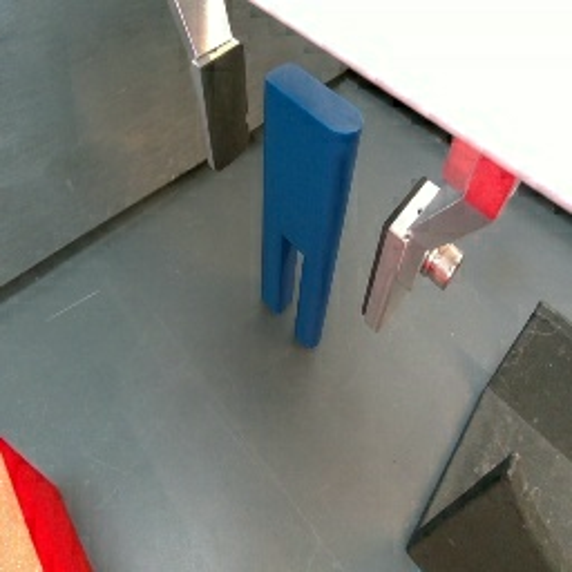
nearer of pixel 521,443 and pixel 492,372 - Pixel 521,443.
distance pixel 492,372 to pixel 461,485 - 2.4 inches.
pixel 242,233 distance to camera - 9.0 inches.
